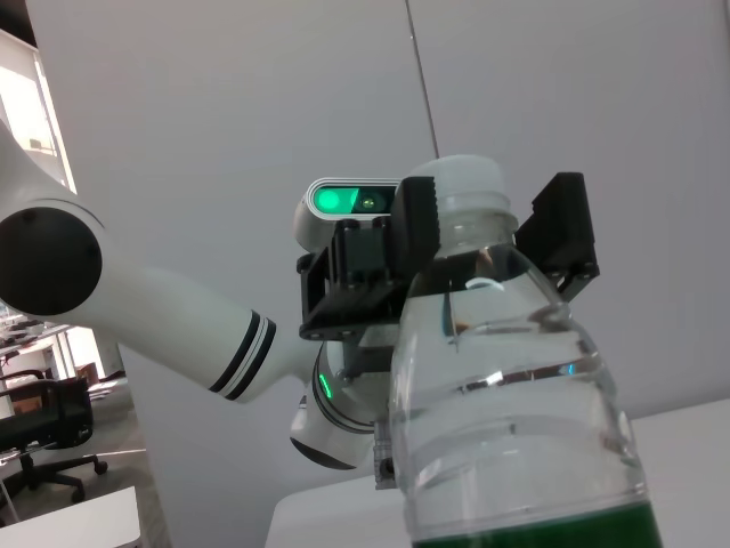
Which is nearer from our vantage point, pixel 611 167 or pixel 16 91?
pixel 611 167

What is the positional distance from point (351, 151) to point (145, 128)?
222mm

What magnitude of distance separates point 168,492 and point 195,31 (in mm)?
508

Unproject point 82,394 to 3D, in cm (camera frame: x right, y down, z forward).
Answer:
(-140.4, 57.8, 337.4)

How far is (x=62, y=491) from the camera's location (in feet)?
10.44

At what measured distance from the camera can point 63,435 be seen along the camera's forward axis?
3212 millimetres

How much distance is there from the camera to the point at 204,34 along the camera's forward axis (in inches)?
29.08

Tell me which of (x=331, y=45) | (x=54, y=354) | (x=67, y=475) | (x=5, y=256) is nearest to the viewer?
(x=5, y=256)

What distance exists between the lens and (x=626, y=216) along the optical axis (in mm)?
783

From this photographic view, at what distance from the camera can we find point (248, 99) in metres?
0.75

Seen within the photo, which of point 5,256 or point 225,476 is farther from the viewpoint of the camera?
point 225,476

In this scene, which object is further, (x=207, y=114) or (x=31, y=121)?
(x=31, y=121)

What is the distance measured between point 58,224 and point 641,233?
2.031 feet

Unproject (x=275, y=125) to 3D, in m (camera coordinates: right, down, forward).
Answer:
(-0.106, -0.163, 0.752)

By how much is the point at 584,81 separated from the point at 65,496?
121.17 inches

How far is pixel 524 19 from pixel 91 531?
1222mm

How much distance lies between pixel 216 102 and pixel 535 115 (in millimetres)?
349

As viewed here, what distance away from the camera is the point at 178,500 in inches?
31.00

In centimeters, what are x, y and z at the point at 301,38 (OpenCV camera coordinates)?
(-7.6, -25.4, 74.3)

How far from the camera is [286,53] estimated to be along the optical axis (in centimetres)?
74.5

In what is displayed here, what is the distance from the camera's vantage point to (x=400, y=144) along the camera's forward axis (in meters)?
0.76

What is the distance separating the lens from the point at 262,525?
79.1 centimetres

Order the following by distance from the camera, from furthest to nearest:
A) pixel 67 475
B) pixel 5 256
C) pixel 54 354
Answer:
pixel 54 354, pixel 67 475, pixel 5 256
